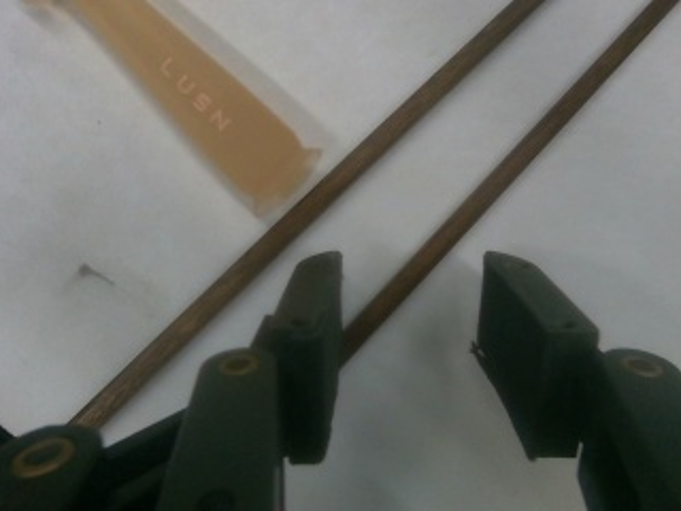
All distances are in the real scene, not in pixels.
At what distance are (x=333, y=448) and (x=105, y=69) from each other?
11.1 cm

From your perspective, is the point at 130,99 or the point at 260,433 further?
the point at 130,99

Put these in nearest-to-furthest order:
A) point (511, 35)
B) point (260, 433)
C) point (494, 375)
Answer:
point (260, 433), point (494, 375), point (511, 35)

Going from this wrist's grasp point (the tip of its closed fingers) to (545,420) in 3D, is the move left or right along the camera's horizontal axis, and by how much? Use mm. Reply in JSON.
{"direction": "right", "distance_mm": 16}

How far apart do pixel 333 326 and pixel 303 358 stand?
1.2 centimetres

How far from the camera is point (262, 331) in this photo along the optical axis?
0.078 m

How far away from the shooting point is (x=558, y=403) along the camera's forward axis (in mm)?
70

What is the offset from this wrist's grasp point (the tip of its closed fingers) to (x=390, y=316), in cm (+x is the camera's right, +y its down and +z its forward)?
(-0.3, 0.9, 0.7)

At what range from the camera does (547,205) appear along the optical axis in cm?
11.4

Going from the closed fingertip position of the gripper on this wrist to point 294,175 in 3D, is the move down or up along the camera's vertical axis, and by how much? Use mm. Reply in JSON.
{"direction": "up", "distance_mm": 24}

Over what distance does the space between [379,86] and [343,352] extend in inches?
2.65

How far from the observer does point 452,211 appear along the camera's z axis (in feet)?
0.379

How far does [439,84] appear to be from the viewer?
0.372ft

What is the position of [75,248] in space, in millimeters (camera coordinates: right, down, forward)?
(-66, -2, 120)

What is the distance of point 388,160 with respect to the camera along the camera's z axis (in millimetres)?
115

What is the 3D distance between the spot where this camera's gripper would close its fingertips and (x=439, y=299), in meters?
0.012

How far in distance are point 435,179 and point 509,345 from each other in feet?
0.163

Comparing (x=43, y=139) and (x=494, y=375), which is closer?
(x=494, y=375)

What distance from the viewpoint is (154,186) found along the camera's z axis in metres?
0.118

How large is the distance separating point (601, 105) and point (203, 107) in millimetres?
95

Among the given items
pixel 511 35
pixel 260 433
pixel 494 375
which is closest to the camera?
pixel 260 433

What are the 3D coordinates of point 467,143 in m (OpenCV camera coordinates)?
(0.032, -0.028, 0.114)

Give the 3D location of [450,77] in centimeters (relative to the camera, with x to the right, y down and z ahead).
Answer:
(2.7, -4.4, 11.3)

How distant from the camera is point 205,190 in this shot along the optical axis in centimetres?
11.7

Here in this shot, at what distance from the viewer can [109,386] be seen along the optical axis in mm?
121

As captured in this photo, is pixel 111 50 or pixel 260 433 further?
pixel 111 50

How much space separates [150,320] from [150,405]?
2.2 cm
